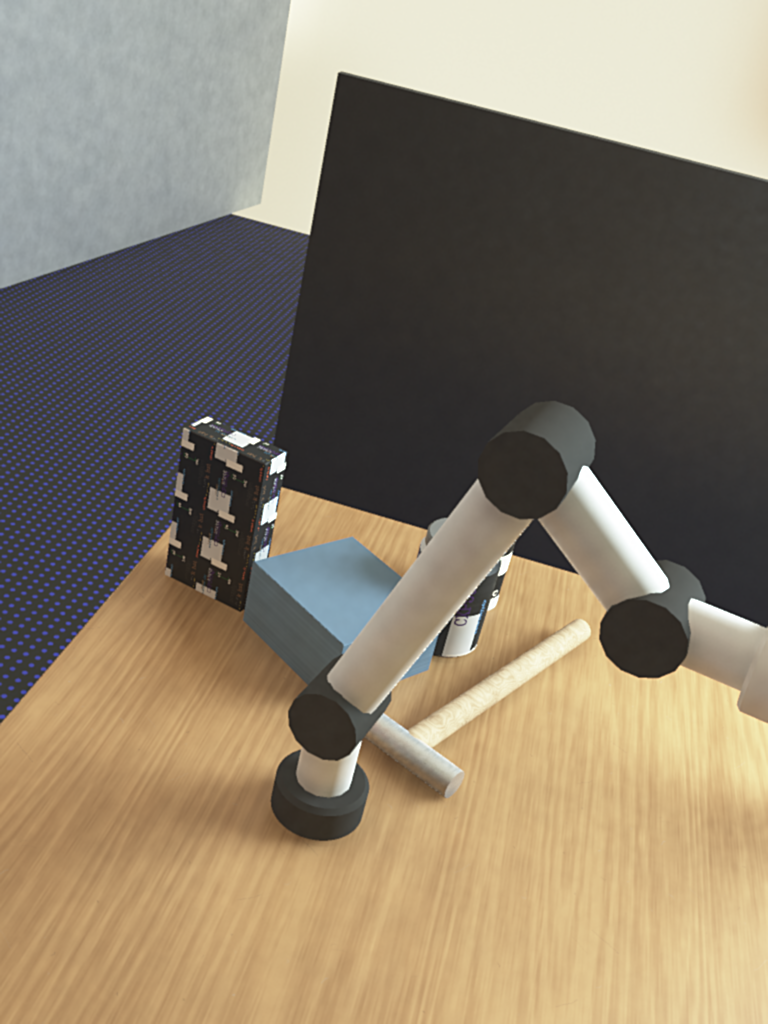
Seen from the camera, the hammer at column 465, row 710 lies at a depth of 0.999 m.
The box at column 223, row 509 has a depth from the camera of 1.059 m.
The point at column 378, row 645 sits 0.770 m from the camera.
